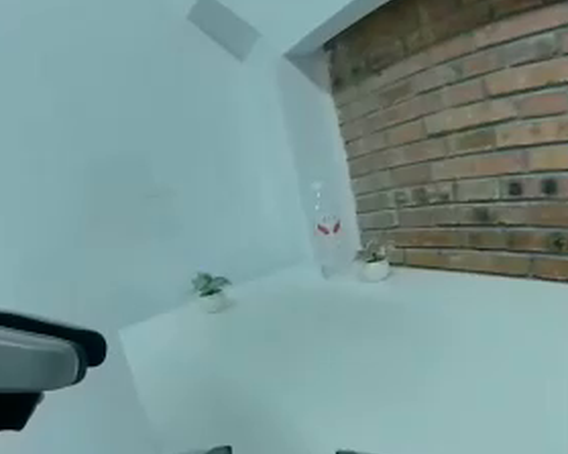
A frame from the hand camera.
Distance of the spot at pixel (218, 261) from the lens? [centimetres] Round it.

89 centimetres

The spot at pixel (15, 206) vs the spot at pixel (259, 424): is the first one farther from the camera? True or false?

true

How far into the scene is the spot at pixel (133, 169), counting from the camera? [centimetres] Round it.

81 centimetres

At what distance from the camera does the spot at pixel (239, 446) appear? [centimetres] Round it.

23 centimetres

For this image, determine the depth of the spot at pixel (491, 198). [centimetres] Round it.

66 centimetres

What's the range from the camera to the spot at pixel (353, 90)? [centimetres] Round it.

94 centimetres

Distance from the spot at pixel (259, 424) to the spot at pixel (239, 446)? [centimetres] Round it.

3 centimetres

